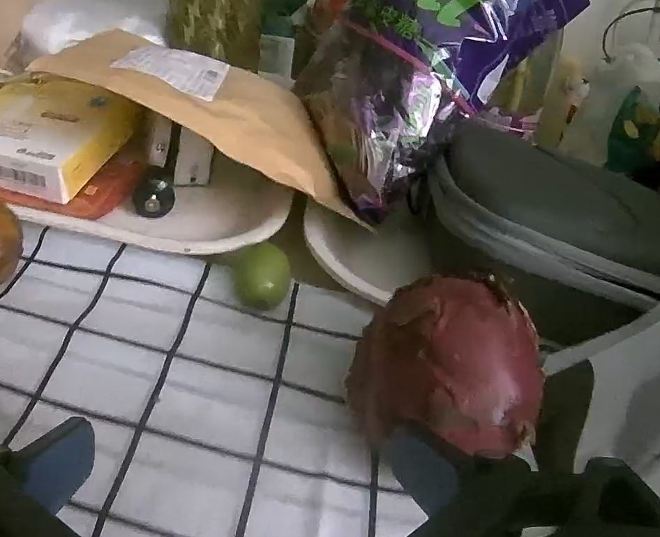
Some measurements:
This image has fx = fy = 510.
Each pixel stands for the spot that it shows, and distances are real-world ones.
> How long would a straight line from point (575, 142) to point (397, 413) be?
Looks like 35.1 centimetres.
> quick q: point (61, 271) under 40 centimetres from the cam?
Yep
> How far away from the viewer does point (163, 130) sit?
About 30.4 centimetres from the camera.
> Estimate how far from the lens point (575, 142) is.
Point (575, 142) sits about 41.7 centimetres away.
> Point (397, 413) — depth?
Looks like 17.3 centimetres.
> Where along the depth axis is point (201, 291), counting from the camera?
25.0 centimetres from the camera.
